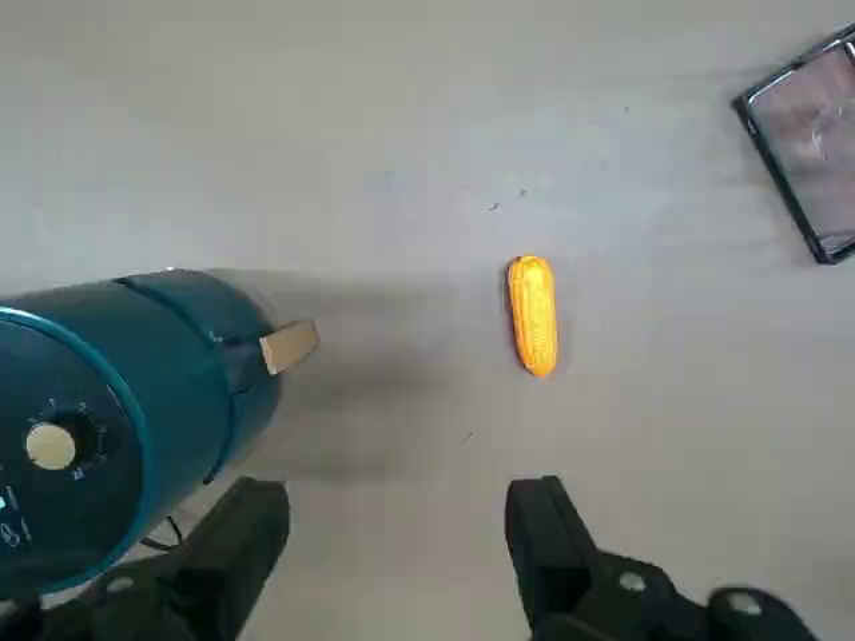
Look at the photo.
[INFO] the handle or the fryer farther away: handle
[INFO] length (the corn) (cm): 13
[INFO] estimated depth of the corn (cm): 55
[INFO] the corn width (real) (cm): 5
